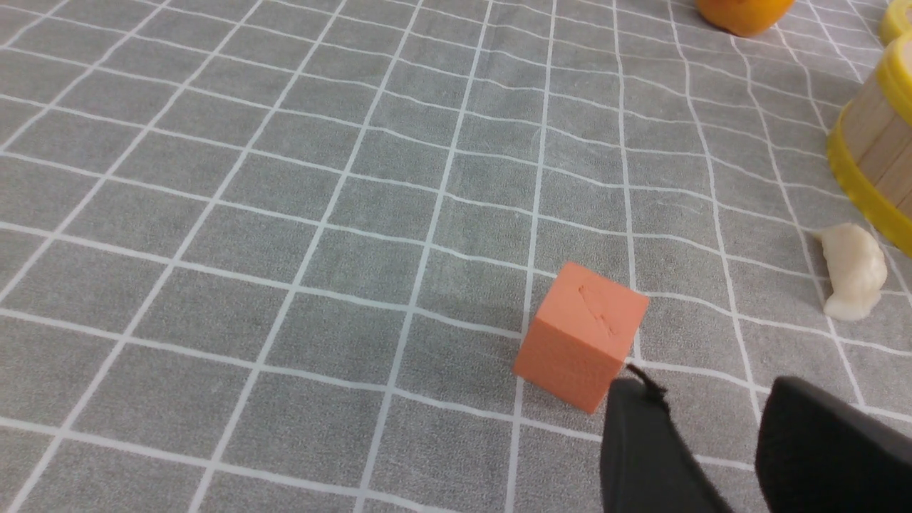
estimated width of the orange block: 1.3 in
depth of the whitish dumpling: 12.1 in
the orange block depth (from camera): 8.9 in
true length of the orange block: 1.9 in
